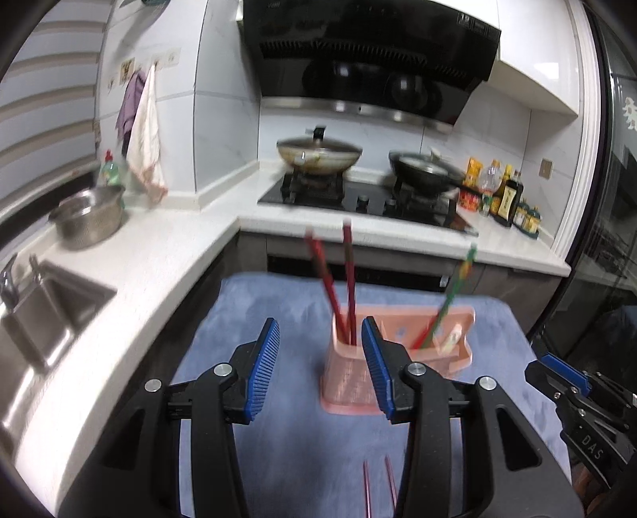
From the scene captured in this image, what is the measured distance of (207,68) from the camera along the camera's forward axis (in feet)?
1.62

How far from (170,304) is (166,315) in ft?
0.07

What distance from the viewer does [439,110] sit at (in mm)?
838

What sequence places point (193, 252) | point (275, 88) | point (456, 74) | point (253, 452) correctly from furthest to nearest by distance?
1. point (275, 88)
2. point (456, 74)
3. point (193, 252)
4. point (253, 452)

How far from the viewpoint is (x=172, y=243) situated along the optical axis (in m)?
0.51

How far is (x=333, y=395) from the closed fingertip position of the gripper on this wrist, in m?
0.20

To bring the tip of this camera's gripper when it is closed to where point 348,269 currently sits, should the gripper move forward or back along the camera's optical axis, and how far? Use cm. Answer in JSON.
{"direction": "forward", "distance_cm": 12.2}

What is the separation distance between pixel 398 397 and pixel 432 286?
770 millimetres

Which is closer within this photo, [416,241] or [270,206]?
[416,241]

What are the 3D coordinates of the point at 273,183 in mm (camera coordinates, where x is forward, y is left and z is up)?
(958, 188, 308)

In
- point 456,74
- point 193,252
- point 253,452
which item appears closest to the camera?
point 253,452

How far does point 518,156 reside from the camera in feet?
3.11

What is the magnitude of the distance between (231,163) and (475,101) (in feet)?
3.94

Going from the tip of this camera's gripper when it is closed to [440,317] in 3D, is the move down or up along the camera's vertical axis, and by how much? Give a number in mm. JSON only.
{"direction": "down", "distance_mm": 35}

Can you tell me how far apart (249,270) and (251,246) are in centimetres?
9.3

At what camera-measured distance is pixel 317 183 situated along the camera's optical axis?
34.99 inches

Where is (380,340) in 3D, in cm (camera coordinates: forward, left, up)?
(9.7, -2.6, -3.4)

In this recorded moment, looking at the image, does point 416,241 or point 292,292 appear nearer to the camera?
point 292,292

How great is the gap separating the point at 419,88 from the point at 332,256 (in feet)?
2.60

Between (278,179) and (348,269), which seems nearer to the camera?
(348,269)

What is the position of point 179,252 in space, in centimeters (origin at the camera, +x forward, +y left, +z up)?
(47.4, 30.6, 1.3)

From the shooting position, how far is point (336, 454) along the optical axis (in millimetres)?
237

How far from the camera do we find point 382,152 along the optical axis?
1.07m

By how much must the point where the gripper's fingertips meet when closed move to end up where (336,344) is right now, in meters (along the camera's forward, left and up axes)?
(0.095, -0.017, -0.047)

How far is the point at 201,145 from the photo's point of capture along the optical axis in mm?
609

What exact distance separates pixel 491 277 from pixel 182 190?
3.462 feet

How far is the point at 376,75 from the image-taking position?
2.501 feet
